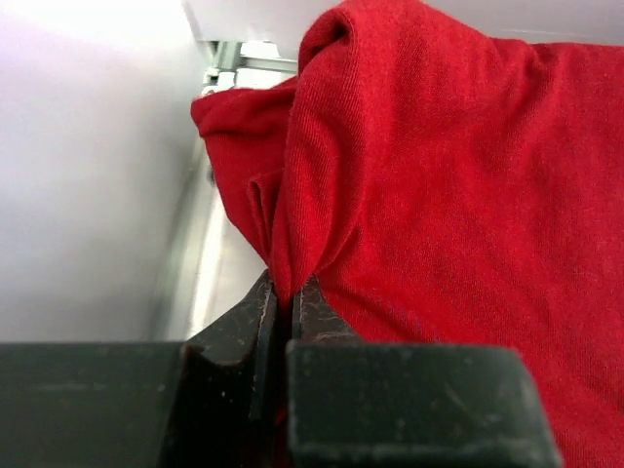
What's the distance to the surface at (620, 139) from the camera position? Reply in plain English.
Close to 0.185 m.
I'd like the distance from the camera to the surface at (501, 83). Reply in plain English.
It's 0.176 m away.
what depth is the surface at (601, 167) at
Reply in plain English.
I'd say 0.182 m.
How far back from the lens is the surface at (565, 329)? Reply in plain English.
It's 0.158 m away.
